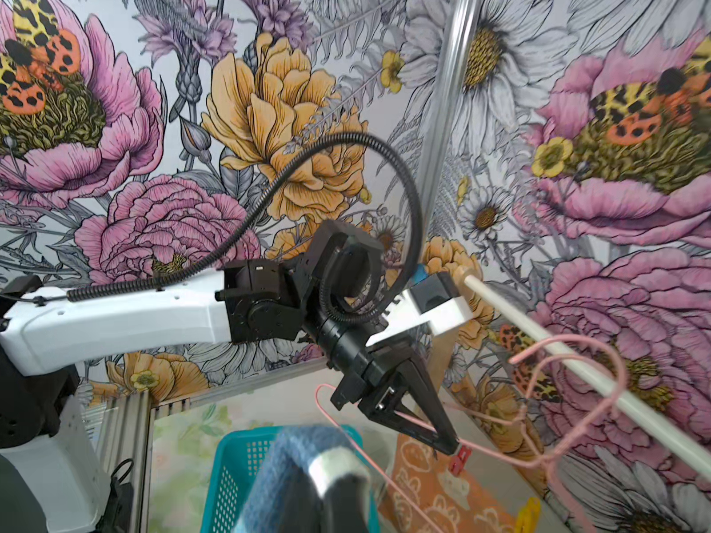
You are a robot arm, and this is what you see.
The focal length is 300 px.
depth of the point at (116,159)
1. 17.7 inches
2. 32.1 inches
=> 1
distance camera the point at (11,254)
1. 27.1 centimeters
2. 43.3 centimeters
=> 2
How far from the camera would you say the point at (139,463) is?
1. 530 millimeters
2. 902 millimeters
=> 1
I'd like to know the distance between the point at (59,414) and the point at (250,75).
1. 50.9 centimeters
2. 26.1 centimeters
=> 1
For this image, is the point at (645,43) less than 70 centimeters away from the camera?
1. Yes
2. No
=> 1
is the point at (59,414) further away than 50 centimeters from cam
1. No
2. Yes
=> 1
